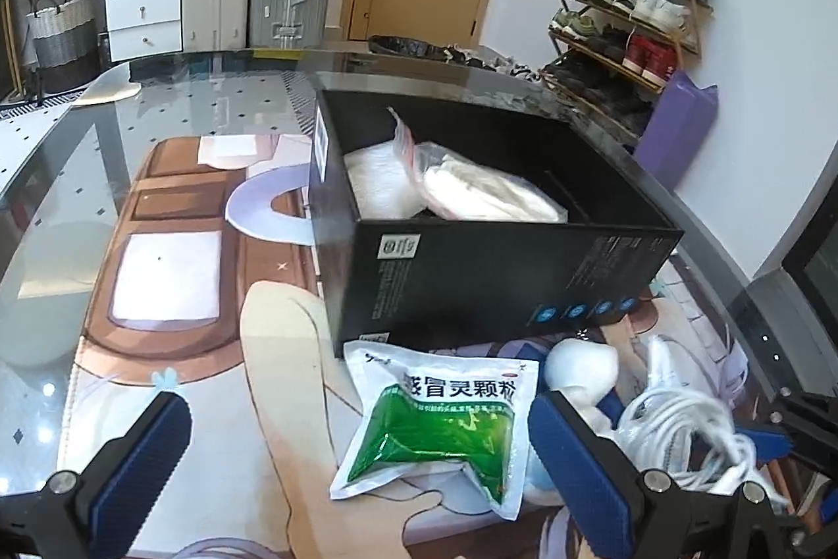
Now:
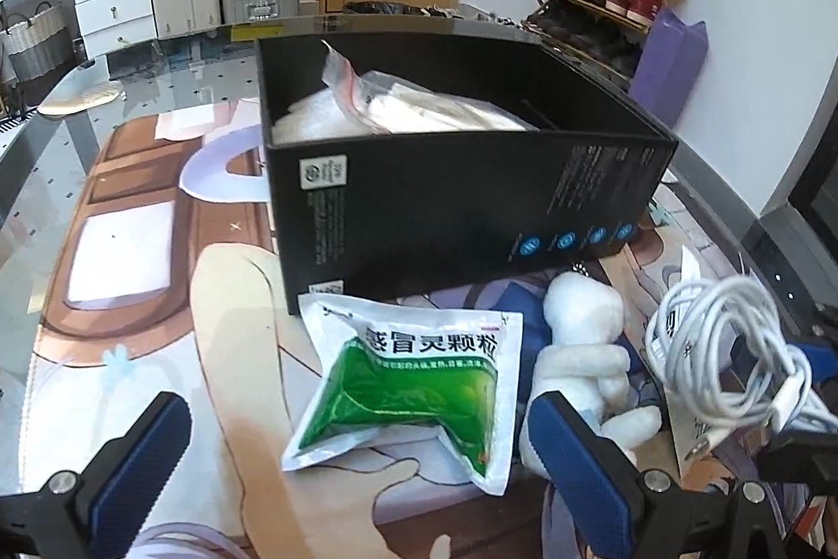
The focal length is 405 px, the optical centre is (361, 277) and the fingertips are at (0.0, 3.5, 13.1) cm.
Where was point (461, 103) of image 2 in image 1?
[500, 179]
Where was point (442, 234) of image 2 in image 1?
[478, 301]
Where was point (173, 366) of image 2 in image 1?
[222, 393]
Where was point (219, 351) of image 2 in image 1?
[268, 385]
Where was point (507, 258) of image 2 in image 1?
[526, 323]
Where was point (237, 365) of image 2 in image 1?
[286, 399]
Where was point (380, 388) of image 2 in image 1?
[418, 430]
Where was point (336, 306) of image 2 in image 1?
[376, 353]
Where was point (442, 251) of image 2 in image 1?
[475, 314]
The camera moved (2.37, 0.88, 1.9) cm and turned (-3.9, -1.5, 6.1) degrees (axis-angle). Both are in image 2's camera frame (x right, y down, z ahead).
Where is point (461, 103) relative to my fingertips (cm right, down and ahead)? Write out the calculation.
Same point in image 1: (500, 179)
Lens distortion: large, but it mostly cancels out here
With the camera's turn undone = (500, 179) rotated by (3.9, 1.5, -6.1) degrees = (502, 133)
Disparity in x = 502 - 461 = 41 px
Pixels from centre = 502 - 361 = 141 px
Depth = (focal length × move right - pixels from centre × move ahead) / disparity = (405 × 2.37 - 141 × 1.9) / 41 = (959.85 - 267.9) / 41 = 691.95 / 41 = 16.9 cm
Right of the camera ≈ 4.6 cm
Down from the camera ≈ -7.9 cm
Offset = (right, down, depth) - fingertips = (4.6, -7.9, 16.9) - (0.0, 3.5, 13.1) = (4.6, -11.4, 3.8) cm
Between the fingers? no
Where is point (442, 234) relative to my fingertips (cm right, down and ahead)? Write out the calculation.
Same point in image 1: (478, 301)
Lens distortion: small
With the camera's turn undone = (478, 301) rotated by (3.9, 1.5, -6.1) degrees = (490, 260)
Disparity in x = 490 - 442 = 48 px
Pixels from centre = 490 - 361 = 129 px
Depth = (focal length × move right - pixels from centre × move ahead) / disparity = (405 × 2.37 - 129 × 1.9) / 48 = (959.85 - 245.1) / 48 = 714.75 / 48 = 14.9 cm
Right of the camera = (x - centre x) × depth / focal length = (442 - 361) × 14.9 / 405 = 3.0 cm
Down from the camera = (y - centre y) × depth / focal length = (234 - 277) × 14.9 / 405 = -1.6 cm
Offset = (right, down, depth) - fingertips = (3.0, -1.6, 14.9) - (0.0, 3.5, 13.1) = (3.0, -5.1, 1.8) cm
Between the fingers? no
